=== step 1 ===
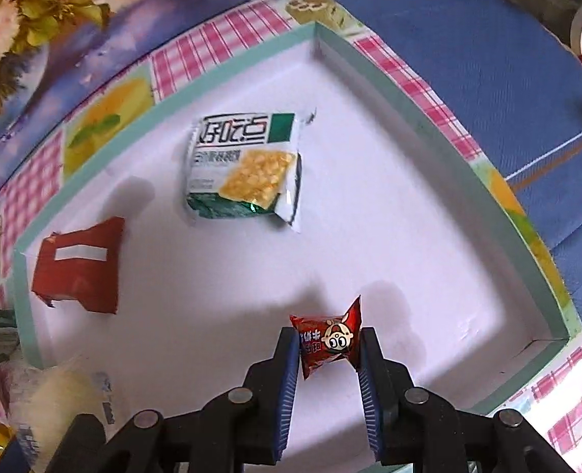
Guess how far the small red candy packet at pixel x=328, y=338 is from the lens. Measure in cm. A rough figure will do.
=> 11cm.
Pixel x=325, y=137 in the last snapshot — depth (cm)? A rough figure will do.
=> 17cm.
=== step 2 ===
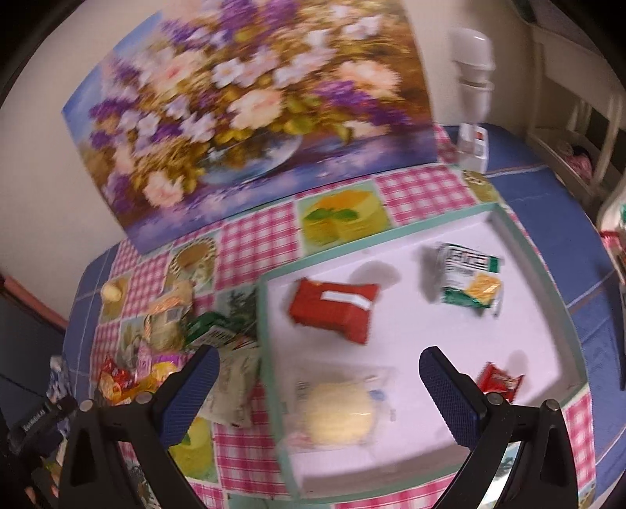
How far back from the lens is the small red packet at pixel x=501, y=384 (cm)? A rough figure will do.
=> 14cm.
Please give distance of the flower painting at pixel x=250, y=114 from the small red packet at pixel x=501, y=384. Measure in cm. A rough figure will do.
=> 41cm.
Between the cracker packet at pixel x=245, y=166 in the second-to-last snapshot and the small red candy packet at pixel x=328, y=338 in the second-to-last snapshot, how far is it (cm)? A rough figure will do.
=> 9cm.
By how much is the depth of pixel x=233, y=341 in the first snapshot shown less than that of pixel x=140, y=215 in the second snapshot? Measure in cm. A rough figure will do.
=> 20cm.
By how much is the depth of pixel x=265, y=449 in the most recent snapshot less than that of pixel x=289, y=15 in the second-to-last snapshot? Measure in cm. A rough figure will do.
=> 4cm.
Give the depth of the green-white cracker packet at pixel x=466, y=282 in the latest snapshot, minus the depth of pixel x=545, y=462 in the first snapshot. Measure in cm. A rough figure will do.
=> 15cm.
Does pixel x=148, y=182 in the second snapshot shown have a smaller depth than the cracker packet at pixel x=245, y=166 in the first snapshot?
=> No.
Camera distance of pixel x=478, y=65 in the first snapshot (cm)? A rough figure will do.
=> 17cm.
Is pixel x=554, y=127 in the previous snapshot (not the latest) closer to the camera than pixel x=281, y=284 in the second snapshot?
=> Yes.
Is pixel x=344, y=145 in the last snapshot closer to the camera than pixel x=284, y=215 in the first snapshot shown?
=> No.
